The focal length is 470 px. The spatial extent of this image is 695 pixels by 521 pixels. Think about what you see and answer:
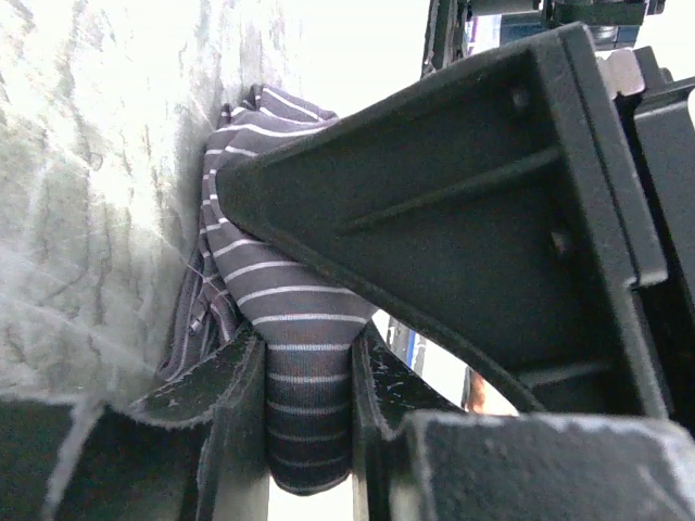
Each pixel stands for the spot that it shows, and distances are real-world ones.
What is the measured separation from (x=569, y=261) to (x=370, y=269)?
0.134ft

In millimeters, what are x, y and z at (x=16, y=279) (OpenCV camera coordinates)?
(-60, 3, 82)

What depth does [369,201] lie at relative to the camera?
105mm

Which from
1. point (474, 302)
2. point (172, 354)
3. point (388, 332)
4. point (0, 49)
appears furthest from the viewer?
point (388, 332)

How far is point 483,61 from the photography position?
0.293 feet

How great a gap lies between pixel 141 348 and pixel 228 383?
0.133 feet

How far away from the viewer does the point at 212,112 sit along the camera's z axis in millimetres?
129

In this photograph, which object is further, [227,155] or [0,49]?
[227,155]

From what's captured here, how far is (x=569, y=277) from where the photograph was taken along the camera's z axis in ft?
0.31

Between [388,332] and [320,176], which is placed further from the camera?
[388,332]

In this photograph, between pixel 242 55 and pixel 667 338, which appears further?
pixel 242 55

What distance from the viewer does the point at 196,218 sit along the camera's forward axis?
0.417 feet

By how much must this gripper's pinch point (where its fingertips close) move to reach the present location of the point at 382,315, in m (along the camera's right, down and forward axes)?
(0.033, 0.018, 0.162)

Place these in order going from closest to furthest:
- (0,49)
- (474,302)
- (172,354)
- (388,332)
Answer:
1. (0,49)
2. (474,302)
3. (172,354)
4. (388,332)

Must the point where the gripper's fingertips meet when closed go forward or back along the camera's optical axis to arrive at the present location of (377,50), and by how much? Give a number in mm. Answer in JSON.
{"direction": "forward", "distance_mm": 100}

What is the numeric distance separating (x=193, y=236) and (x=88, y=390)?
47mm

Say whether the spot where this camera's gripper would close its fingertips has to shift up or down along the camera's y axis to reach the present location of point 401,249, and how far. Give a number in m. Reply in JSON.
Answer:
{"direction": "up", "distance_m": 0.021}

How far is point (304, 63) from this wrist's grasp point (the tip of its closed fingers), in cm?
9.6

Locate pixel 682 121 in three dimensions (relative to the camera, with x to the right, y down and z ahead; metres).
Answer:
(0.063, -0.026, 0.089)

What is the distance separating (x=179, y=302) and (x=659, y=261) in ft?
0.35

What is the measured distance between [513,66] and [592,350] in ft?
0.19

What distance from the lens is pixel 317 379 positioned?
8.8cm

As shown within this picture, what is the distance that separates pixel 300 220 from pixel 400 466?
0.08 meters

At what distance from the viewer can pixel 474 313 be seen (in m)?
0.10

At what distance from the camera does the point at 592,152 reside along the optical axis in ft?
0.27

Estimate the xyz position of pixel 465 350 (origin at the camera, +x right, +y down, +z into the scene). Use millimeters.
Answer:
(24, 18, 95)

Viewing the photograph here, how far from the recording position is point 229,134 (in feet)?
0.41
